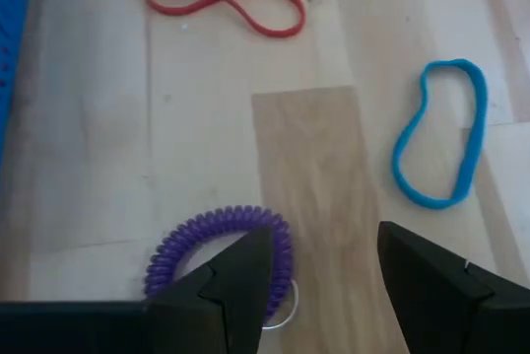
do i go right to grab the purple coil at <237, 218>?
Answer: no
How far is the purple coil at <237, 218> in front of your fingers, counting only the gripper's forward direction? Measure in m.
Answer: 0.013 metres
